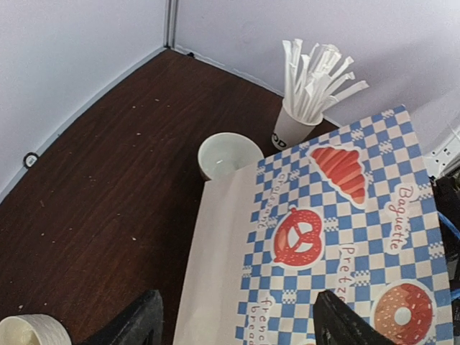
from the fingertips, is the white bowl at (x=226, y=152) under 900 millimetres away

yes

